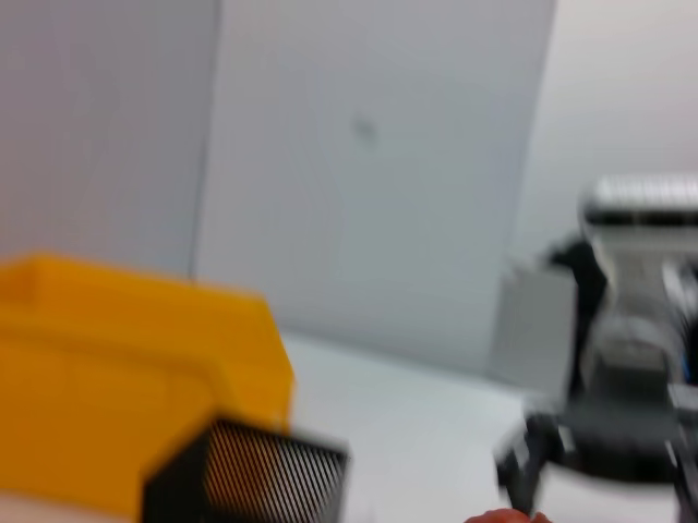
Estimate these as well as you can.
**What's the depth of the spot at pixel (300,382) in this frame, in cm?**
68.7

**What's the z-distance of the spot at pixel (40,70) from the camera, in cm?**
53.9

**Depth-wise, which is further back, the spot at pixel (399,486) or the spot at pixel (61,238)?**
spot at pixel (61,238)

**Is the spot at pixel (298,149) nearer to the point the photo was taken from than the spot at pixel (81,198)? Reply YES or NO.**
NO.

